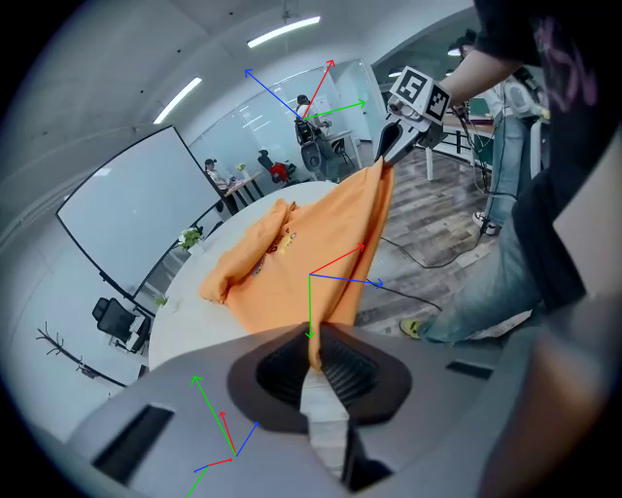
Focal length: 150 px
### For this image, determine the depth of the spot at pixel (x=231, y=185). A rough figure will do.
Around 2.85 m.

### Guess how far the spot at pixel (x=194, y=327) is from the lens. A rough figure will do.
Estimated at 0.30 m.

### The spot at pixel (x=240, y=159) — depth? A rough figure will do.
Maybe 3.11 m.

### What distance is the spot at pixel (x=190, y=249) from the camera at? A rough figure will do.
I'd estimate 0.60 m.

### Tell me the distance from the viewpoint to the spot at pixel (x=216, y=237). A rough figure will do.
It's roughly 0.74 m from the lens.

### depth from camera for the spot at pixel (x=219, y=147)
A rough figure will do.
Roughly 2.84 m.

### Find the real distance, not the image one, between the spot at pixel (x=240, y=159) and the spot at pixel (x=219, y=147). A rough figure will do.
approx 0.65 m

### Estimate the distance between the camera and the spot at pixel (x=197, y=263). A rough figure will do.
Depth: 0.60 m.

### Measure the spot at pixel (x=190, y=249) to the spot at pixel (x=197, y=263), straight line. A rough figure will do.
Estimated: 0.08 m.

